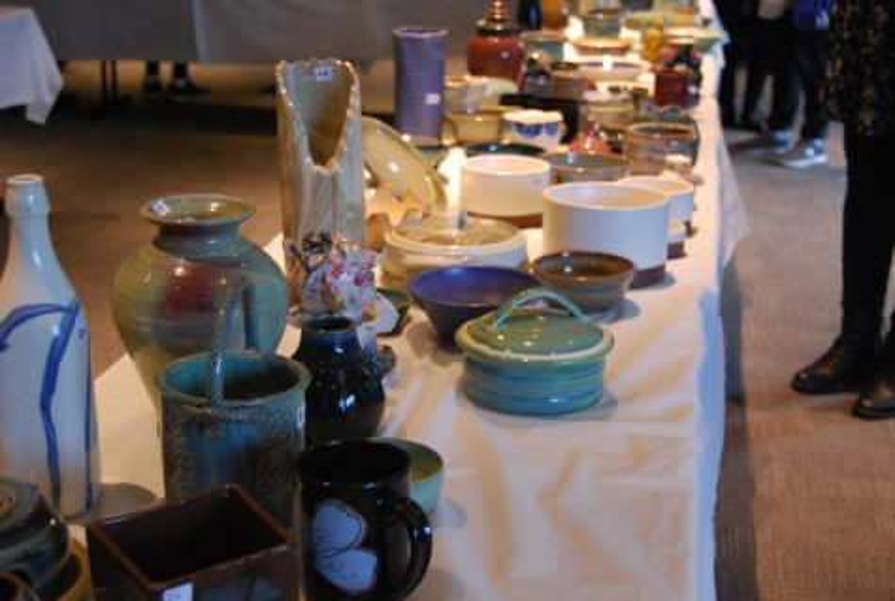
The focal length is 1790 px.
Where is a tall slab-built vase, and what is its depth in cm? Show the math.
Position in the image: (321, 149)
Endpoints: (315, 61), (326, 230)
Span in pixels = sqrt((326 - 315)^2 + (230 - 61)^2) = 169 px
Actual span ≈ 19.6 cm
Depth = focal length * actual span / span in pixels = 1790 * 19.6 / 169 = 207.6 cm
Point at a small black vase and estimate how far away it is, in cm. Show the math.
Position in the image: (340, 381)
Endpoints: (326, 315), (349, 438)
Span in pixels = sqrt((349 - 326)^2 + (438 - 315)^2) = 125 px
Actual span ≈ 11.7 cm
Depth = focal length * actual span / span in pixels = 1790 * 11.7 / 125 = 167.5 cm
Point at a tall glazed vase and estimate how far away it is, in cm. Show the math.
Position in the image: (193, 283)
Endpoints: (134, 362), (251, 206)
Span in pixels = sqrt((251 - 134)^2 + (362 - 206)^2) = 195 px
Actual span ≈ 18.4 cm
Depth = focal length * actual span / span in pixels = 1790 * 18.4 / 195 = 168.9 cm
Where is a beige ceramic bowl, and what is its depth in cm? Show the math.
Position in the image: (451, 247)
Endpoints: (383, 255), (524, 240)
Span in pixels = sqrt((524 - 383)^2 + (255 - 240)^2) = 142 px
Actual span ≈ 17.3 cm
Depth = focal length * actual span / span in pixels = 1790 * 17.3 / 142 = 218.1 cm
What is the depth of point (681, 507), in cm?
167.7
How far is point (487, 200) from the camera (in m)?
2.47
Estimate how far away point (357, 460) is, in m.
1.54
